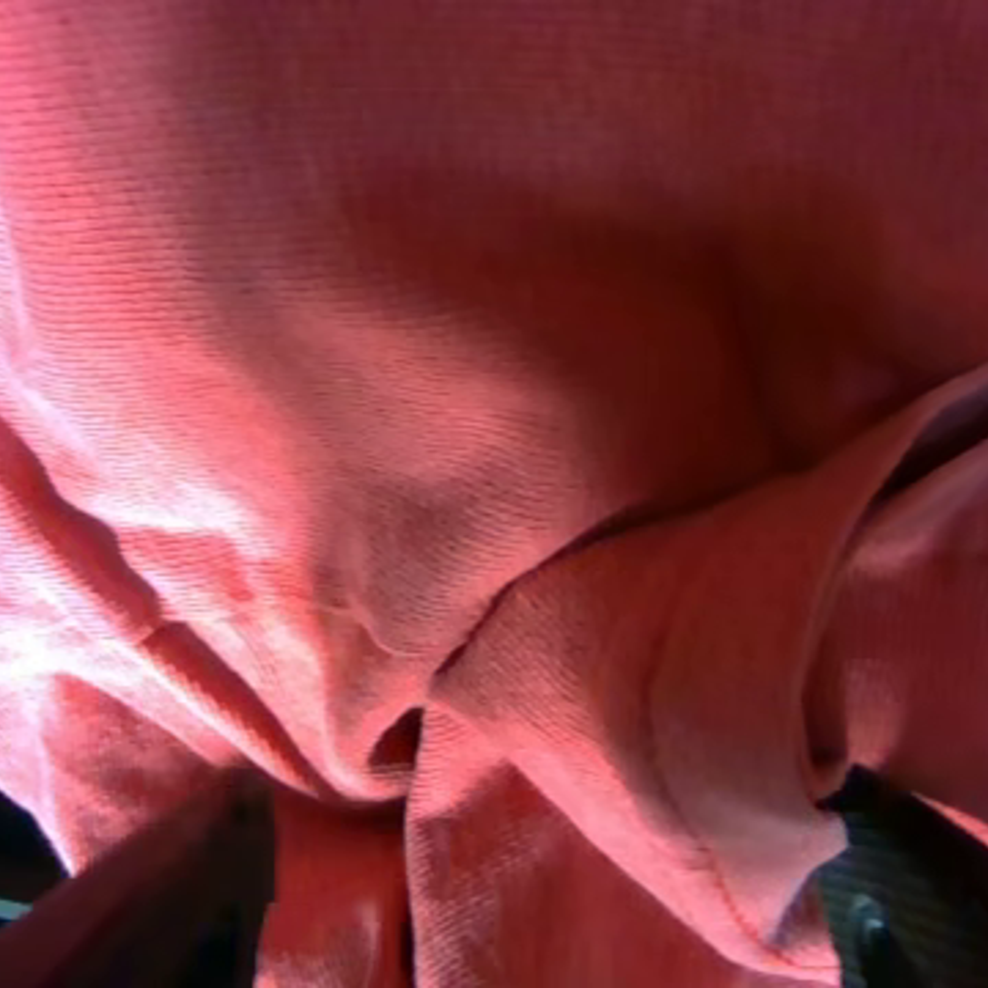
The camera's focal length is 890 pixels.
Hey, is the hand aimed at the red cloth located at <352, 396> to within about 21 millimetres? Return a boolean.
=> false
